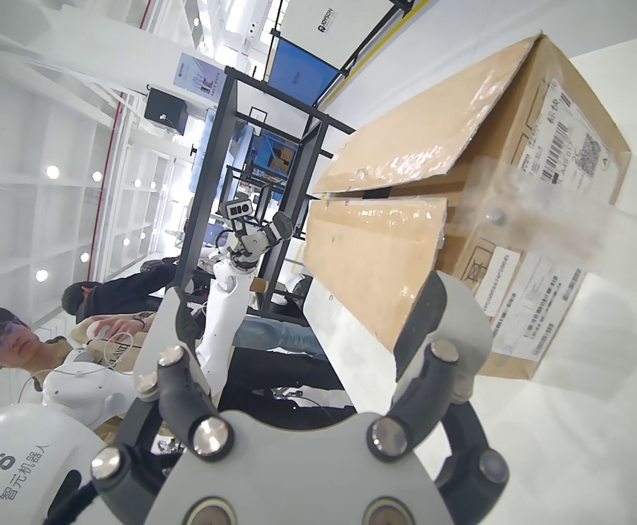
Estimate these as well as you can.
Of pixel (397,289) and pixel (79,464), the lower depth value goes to pixel (397,289).
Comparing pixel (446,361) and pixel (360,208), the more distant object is pixel (360,208).
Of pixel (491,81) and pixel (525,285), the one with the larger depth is pixel (525,285).
